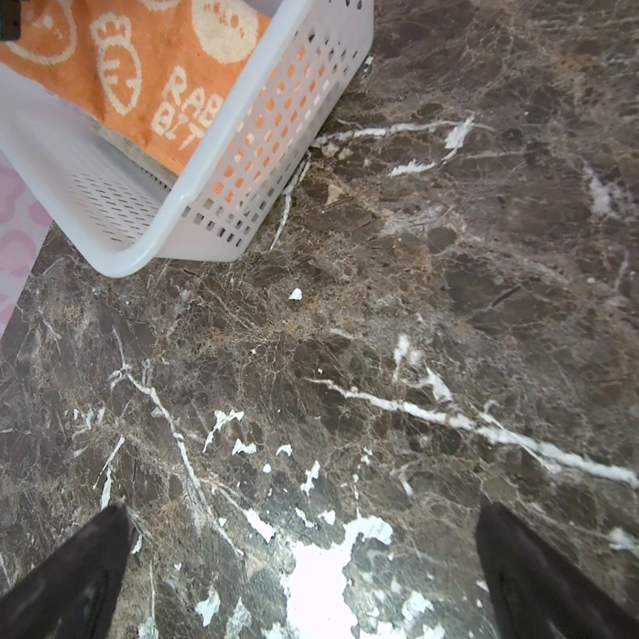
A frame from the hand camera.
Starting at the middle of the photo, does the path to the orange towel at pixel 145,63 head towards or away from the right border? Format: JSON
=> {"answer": "away from"}
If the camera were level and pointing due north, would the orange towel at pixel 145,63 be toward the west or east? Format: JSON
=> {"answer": "west"}
